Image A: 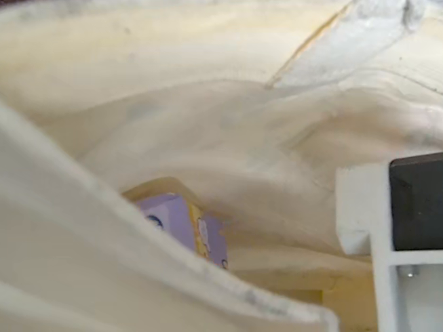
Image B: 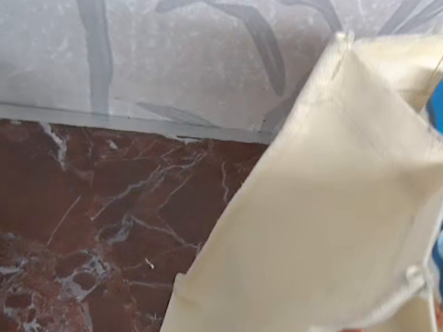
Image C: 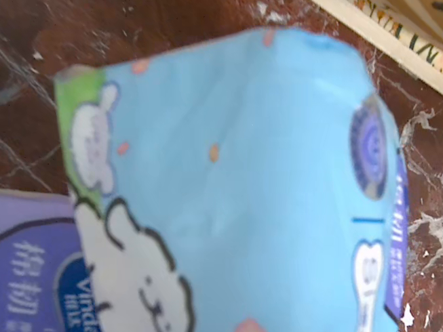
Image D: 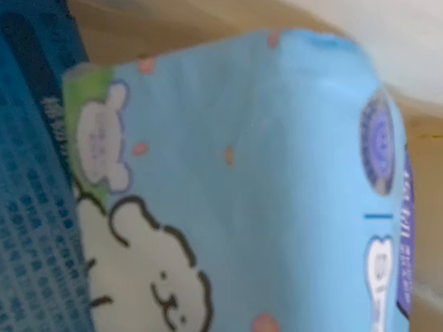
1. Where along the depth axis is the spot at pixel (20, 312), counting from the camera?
approx. 9.1 cm
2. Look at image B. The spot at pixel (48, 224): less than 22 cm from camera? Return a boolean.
false
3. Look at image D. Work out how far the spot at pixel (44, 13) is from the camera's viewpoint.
approx. 10.6 cm
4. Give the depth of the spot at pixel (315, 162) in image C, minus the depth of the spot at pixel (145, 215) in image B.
-41.1 cm
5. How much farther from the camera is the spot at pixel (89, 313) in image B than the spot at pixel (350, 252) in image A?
24.9 cm
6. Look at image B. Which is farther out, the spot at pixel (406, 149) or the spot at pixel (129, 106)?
the spot at pixel (129, 106)
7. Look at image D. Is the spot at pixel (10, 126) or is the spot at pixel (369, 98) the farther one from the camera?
the spot at pixel (10, 126)
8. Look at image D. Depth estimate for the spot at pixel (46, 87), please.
approx. 10.2 cm
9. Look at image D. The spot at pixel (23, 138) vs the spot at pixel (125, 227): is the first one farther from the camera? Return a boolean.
true
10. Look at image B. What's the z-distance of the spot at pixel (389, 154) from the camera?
approx. 18.1 cm
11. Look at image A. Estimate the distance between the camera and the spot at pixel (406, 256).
approx. 14.4 cm
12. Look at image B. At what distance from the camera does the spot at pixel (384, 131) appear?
approx. 18.1 cm
